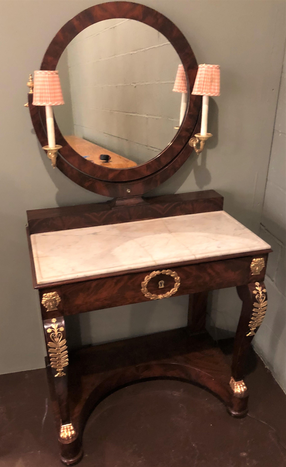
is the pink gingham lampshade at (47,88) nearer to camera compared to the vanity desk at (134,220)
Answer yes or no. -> yes
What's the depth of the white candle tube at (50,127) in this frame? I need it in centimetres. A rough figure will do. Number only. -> 168
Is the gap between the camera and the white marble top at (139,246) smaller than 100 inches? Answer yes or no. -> yes
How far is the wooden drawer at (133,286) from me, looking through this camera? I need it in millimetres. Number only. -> 1613
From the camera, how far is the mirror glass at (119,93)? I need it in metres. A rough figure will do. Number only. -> 1.78
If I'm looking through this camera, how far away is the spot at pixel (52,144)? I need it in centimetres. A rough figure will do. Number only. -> 170
